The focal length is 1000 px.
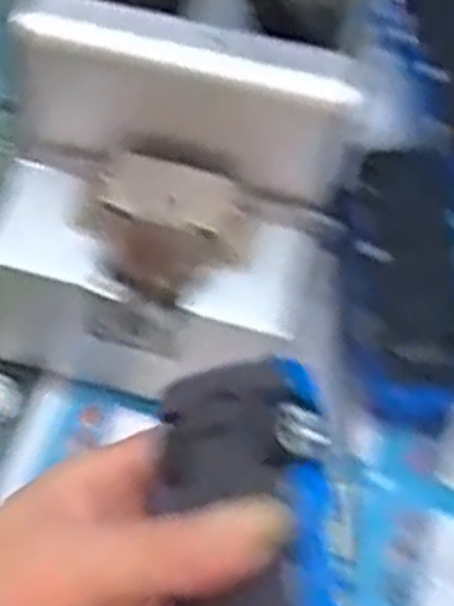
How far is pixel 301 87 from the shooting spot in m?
0.365

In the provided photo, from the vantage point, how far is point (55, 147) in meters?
0.404

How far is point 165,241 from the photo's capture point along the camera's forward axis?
15.24 inches

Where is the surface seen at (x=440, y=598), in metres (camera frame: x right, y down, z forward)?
(0.085, 0.119, 0.416)

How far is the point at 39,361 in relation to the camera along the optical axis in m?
0.448

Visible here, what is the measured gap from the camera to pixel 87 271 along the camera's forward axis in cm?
38.5

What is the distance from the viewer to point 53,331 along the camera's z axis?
1.478 feet

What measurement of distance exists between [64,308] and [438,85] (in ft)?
0.733

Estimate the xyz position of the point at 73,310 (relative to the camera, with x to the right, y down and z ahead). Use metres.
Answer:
(-0.070, 0.003, 0.453)

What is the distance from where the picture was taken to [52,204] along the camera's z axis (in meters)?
0.397

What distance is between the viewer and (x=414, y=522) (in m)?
0.435

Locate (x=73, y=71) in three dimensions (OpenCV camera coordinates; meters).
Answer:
(-0.062, -0.092, 0.398)

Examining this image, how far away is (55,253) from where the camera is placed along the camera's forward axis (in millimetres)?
387
